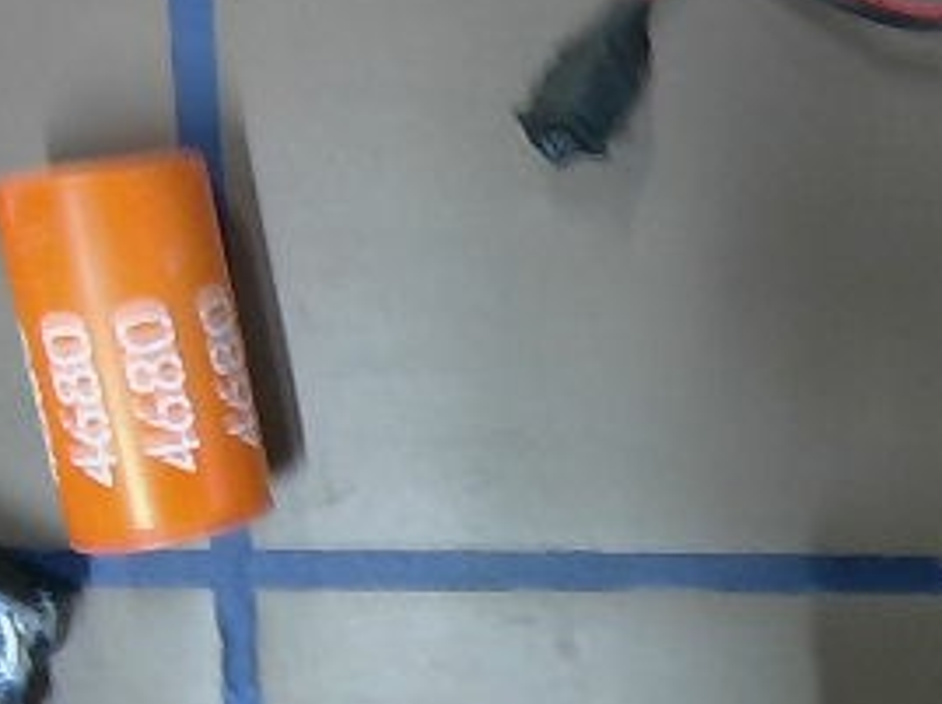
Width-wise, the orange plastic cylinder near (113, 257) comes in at 0.045 metres.
